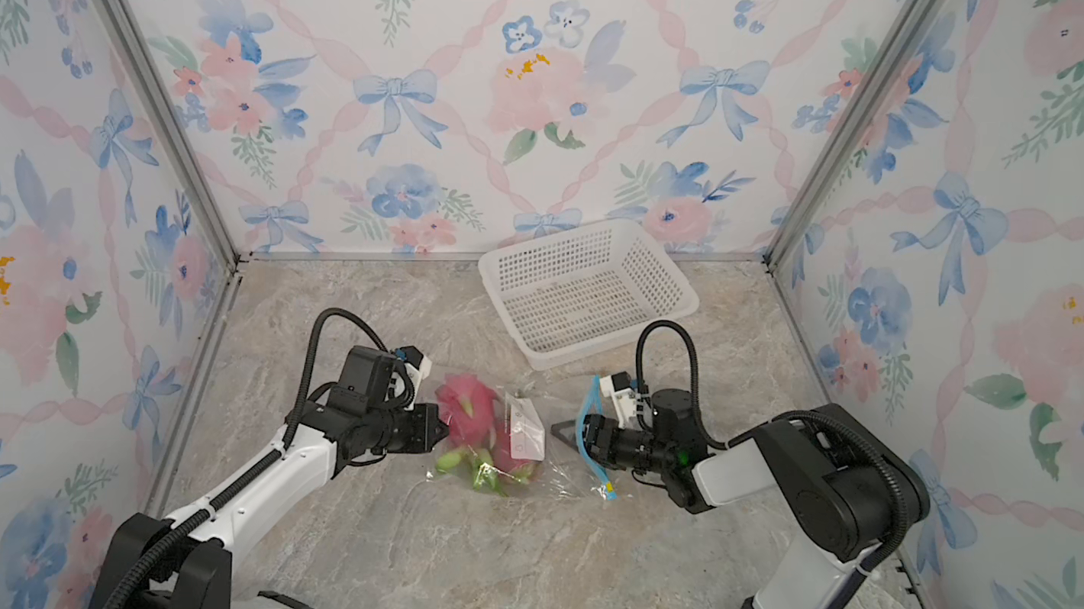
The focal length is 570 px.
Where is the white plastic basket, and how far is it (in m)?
(576, 295), 1.156 m
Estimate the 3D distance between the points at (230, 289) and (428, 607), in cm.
76.6
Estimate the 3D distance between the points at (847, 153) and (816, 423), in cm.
68.0
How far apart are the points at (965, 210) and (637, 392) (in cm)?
51.2
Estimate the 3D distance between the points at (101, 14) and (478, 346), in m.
0.786
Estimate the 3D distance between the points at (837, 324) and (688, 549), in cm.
53.4
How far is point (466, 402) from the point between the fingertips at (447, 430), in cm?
5.3
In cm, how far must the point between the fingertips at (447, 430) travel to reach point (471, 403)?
5.9
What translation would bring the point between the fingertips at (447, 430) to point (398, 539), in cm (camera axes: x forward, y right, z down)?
0.2, -7.3, 16.4
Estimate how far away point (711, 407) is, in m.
1.002
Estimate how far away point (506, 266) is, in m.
1.113
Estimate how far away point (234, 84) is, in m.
0.959
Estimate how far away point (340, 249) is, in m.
1.252
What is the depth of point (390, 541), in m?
0.856
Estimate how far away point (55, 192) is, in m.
0.736
